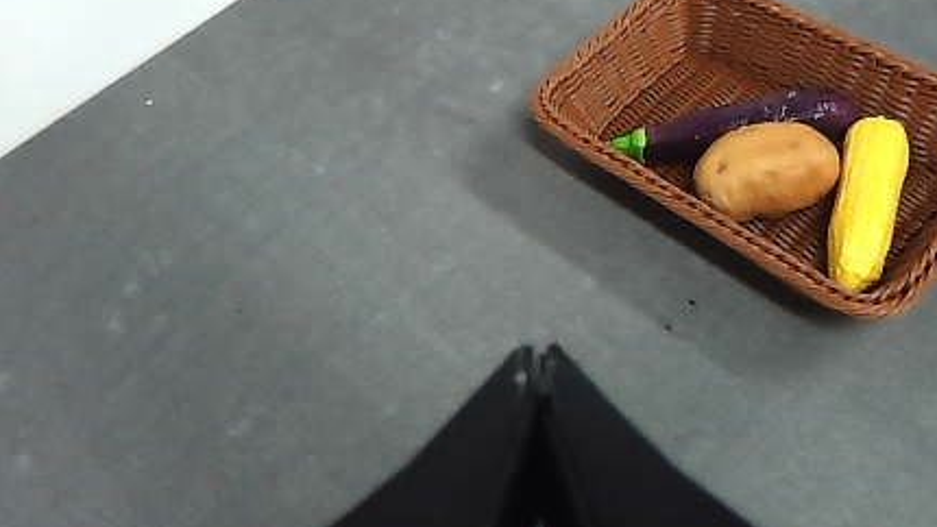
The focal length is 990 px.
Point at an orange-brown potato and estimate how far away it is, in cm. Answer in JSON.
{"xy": [763, 168], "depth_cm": 63.8}
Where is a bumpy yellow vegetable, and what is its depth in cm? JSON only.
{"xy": [868, 201], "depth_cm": 62.3}
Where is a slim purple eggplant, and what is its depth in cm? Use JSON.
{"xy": [741, 120], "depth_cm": 68.5}
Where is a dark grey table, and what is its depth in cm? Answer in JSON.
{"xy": [258, 242], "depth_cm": 72.5}
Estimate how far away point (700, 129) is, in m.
0.69
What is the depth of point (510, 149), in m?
0.75
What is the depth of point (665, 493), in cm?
9.0
